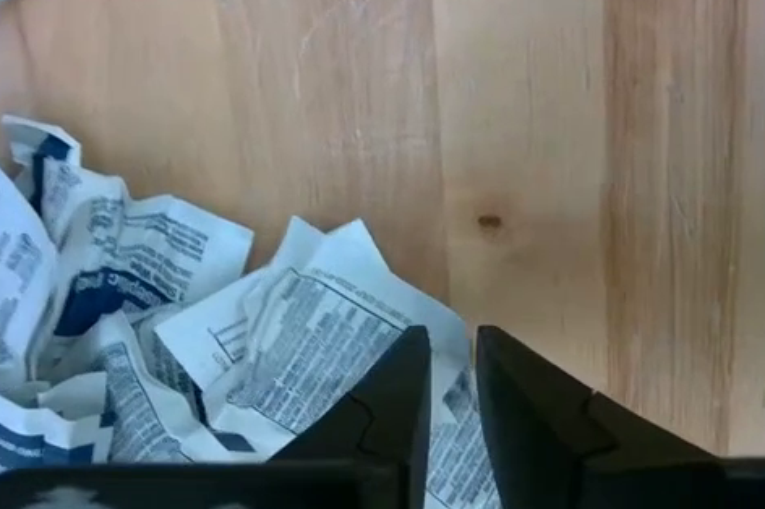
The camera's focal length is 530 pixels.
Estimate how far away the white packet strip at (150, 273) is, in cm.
10.7
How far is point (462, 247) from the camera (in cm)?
11.1
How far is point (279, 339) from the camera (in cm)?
11.4
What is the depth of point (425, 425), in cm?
7.9
